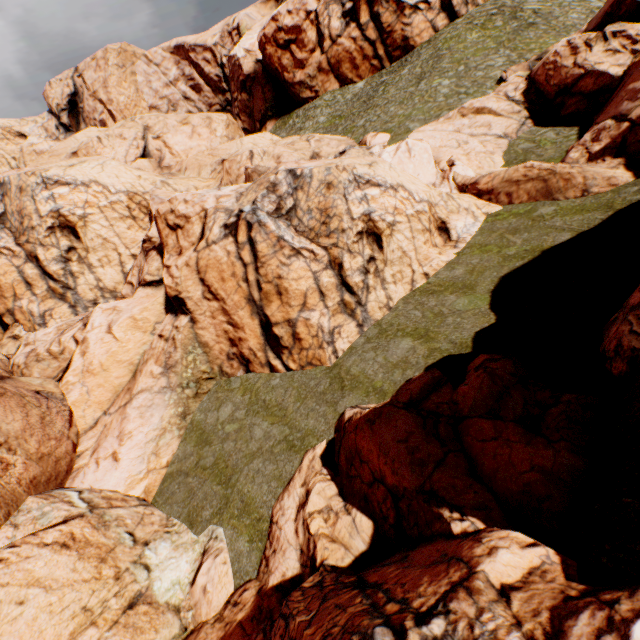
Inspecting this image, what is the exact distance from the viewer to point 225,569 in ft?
31.7

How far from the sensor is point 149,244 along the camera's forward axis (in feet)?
69.2

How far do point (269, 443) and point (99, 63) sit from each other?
3646 inches

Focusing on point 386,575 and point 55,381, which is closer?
point 386,575

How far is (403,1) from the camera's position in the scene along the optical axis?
39.4 m

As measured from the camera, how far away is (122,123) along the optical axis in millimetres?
43969

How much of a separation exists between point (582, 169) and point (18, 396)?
27.8 m

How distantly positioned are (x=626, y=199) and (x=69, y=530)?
24.4 meters

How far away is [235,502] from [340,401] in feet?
17.1

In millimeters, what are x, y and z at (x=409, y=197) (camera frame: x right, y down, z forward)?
(4350, -5955, 15555)

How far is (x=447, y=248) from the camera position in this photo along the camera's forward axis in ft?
55.5

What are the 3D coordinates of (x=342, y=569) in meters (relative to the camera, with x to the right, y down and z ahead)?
(0.55, 6.09, 7.81)

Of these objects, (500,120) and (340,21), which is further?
(340,21)

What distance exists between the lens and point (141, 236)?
28.3m

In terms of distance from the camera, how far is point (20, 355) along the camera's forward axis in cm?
1955

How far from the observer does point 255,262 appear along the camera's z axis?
49.9 ft

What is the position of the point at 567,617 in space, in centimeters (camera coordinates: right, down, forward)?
(278, 334, 359)

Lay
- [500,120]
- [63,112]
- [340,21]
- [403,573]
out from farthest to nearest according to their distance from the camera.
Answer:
[63,112]
[340,21]
[500,120]
[403,573]

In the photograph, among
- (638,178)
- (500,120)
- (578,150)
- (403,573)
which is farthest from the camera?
(500,120)

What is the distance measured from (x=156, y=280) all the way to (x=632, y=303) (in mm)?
21990

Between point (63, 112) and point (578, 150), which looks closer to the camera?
point (578, 150)

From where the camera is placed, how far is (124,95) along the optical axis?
2655 inches

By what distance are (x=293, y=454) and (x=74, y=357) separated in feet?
48.7
